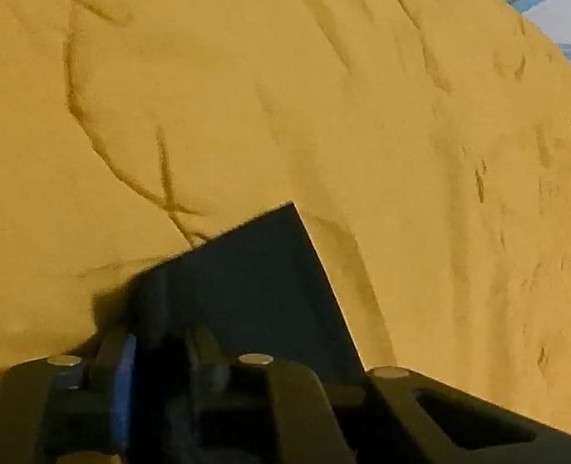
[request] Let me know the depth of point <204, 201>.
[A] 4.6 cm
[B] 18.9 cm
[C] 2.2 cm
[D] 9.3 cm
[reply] B
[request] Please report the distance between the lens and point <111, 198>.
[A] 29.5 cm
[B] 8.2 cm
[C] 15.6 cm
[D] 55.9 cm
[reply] C
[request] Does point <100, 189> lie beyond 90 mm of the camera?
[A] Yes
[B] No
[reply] A
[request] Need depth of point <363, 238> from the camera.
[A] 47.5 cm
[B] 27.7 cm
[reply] B
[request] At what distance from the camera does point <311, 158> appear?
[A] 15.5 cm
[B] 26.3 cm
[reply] B
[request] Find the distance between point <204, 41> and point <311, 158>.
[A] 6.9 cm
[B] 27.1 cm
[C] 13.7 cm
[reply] A
